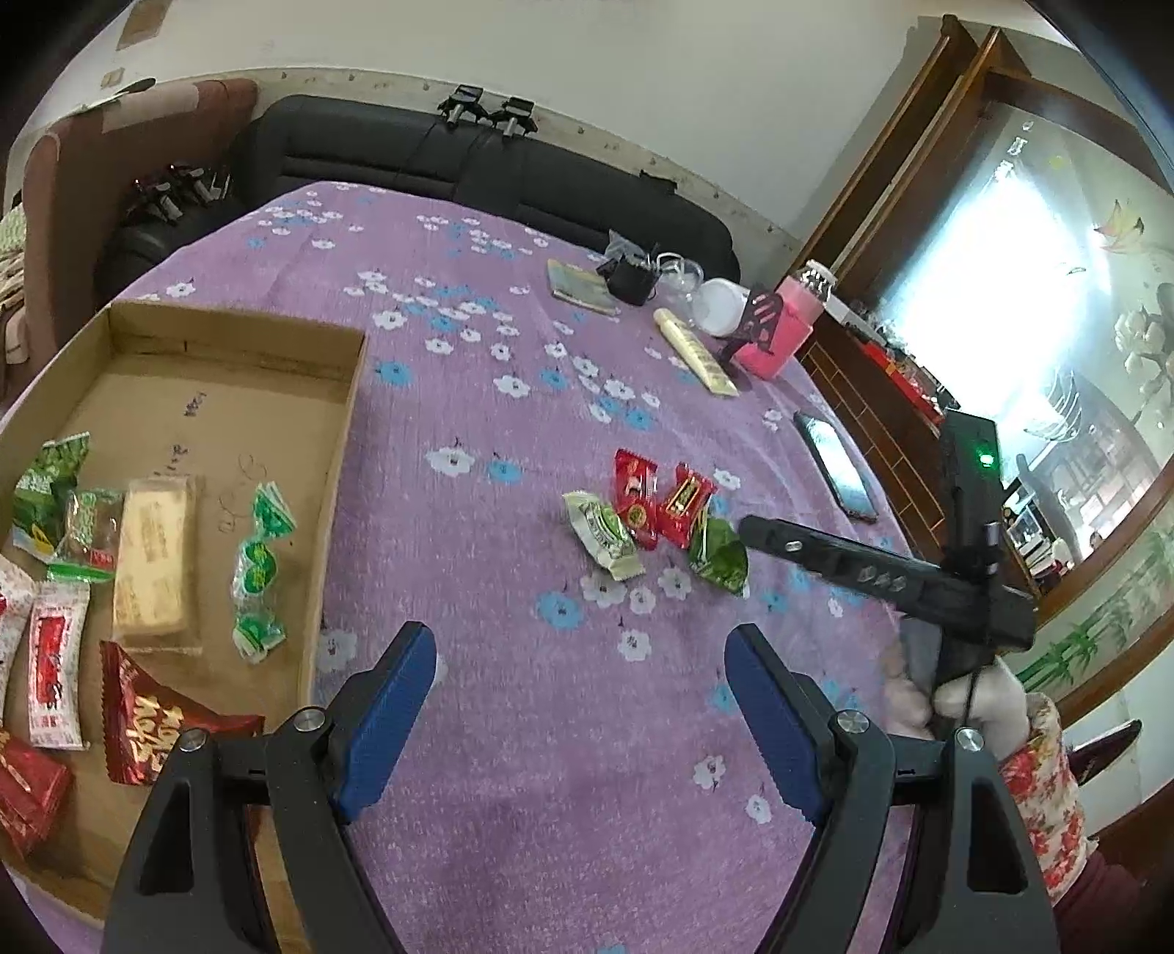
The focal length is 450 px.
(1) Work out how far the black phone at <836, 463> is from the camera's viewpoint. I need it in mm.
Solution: Close to 477 millimetres.
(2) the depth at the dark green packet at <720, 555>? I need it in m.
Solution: About 0.264 metres from the camera.
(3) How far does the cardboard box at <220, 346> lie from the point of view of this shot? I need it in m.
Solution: It's roughly 0.195 metres from the lens.
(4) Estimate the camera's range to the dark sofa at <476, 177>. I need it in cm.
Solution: Maybe 108.1 centimetres.
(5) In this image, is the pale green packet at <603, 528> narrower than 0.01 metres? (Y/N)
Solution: N
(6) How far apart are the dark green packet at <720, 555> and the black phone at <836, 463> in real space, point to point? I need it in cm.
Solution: Looks like 31.9 centimetres.
